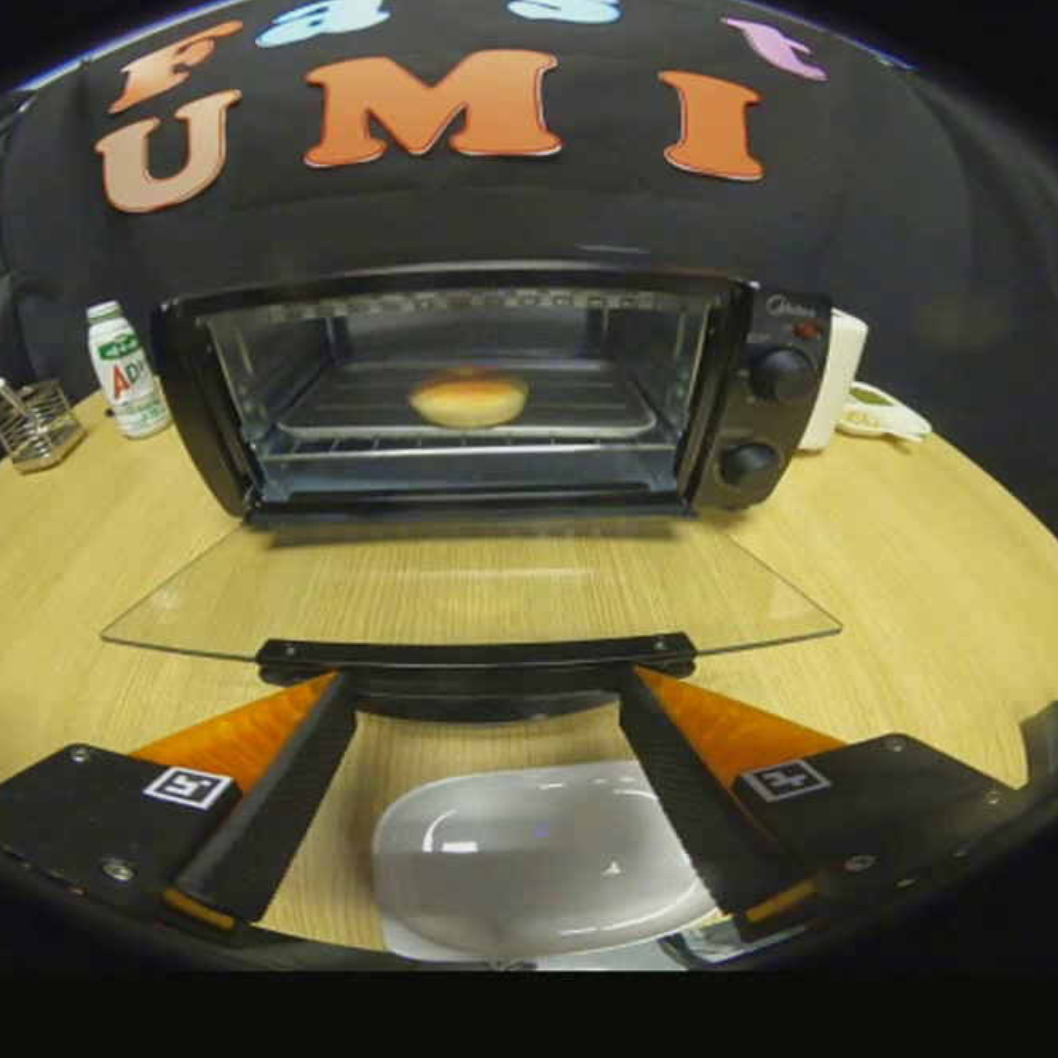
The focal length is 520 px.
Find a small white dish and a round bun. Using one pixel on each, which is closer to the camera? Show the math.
Small white dish: at (883, 417), depth: about 50.9 cm
Round bun: at (468, 399), depth: about 30.4 cm
Comparison: 30.4 < 50.9
Closer: round bun
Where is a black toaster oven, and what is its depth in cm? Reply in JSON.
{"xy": [760, 390], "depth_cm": 25.1}
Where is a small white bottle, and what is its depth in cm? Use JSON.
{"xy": [126, 372], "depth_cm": 44.2}
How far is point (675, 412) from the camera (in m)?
0.306
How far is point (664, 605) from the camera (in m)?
0.296
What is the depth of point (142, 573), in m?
0.320
